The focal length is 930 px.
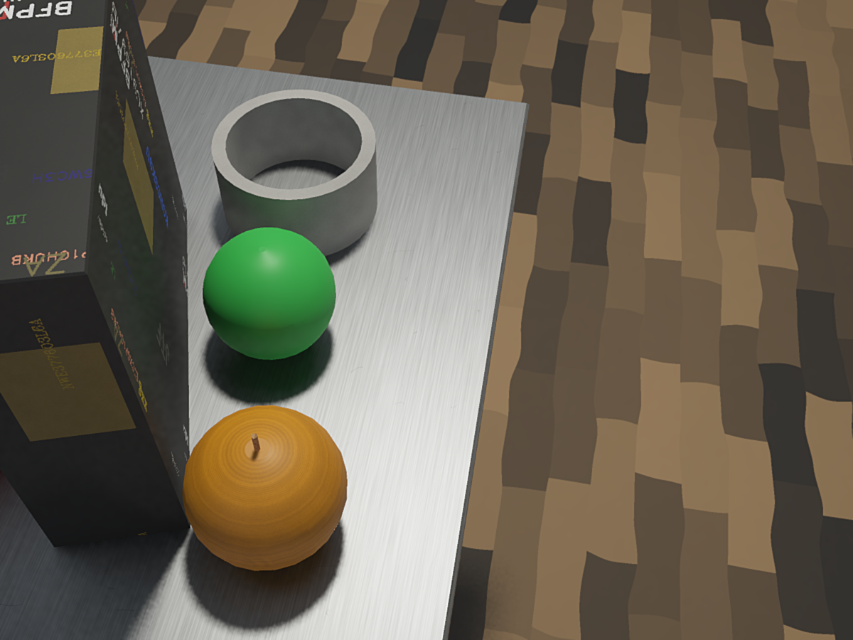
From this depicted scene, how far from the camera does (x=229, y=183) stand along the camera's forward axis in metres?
0.503

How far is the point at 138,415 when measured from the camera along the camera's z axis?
35.2cm

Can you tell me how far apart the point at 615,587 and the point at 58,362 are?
85.8cm

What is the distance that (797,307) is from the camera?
1309 millimetres

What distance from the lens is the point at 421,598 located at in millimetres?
412

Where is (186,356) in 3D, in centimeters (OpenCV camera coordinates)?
(-12.4, 1.9, 48.1)

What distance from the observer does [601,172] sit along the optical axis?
1469 millimetres

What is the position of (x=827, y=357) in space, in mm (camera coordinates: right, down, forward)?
(540, 50, 1257)

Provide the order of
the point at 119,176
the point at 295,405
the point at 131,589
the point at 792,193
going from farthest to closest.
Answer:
the point at 792,193
the point at 295,405
the point at 131,589
the point at 119,176

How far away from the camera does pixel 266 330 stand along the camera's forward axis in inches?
17.56

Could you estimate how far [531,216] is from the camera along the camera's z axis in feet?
4.616

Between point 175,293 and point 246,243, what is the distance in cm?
4.9

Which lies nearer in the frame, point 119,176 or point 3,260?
point 3,260

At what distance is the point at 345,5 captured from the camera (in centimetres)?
173.0

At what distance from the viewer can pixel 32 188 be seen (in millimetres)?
310

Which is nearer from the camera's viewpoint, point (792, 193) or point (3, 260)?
point (3, 260)

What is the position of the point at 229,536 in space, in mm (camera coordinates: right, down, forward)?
(-80, 87, 378)

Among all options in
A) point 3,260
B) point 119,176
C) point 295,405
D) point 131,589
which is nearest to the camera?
point 3,260

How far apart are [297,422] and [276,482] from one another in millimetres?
31

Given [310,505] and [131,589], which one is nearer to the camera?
[310,505]

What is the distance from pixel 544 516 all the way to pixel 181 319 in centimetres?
71.8

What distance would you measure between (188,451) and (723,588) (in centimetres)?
79.2

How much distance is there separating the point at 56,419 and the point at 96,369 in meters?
0.035
